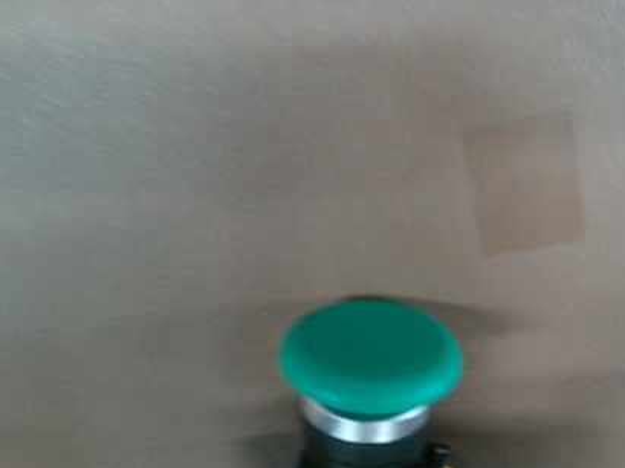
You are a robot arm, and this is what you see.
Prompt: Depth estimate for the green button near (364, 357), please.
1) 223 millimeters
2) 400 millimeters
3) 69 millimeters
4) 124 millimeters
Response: 4

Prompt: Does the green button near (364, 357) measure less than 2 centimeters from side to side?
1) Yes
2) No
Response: 2

